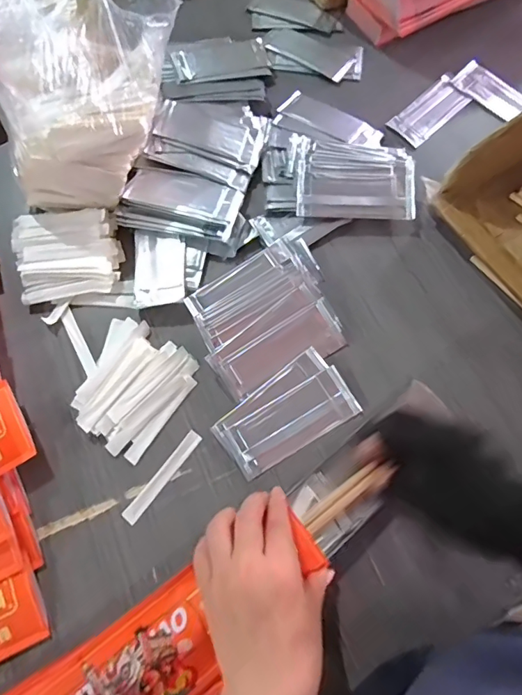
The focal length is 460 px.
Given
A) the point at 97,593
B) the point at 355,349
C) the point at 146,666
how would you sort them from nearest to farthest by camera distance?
the point at 146,666 < the point at 97,593 < the point at 355,349

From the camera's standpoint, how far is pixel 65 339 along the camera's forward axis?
0.453 m

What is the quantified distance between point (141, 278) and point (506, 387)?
367 mm

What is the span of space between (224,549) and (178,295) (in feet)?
0.733

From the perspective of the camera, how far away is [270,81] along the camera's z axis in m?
0.543

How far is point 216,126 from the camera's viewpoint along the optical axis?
1.619 ft

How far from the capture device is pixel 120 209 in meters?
0.469

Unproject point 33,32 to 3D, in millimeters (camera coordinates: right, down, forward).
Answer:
(-191, -265, 335)

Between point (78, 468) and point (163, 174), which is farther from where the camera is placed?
point (163, 174)

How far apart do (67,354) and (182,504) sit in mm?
178

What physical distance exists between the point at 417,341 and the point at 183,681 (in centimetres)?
34.0

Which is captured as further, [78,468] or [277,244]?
[277,244]

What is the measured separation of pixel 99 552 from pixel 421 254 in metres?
0.422

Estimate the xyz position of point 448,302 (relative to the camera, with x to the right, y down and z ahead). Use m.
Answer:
(0.189, -0.050, 0.490)

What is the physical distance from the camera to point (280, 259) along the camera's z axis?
475mm

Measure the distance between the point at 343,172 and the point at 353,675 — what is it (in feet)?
1.453

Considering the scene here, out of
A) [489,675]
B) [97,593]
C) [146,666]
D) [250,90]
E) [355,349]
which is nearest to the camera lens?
[489,675]

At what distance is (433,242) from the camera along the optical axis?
0.506m

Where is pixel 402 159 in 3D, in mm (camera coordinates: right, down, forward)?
(153, -207, 492)

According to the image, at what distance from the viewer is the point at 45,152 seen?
15.45 inches

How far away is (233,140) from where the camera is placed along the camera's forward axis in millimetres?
493

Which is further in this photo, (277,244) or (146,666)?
(277,244)

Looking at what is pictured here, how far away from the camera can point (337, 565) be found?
0.430 m
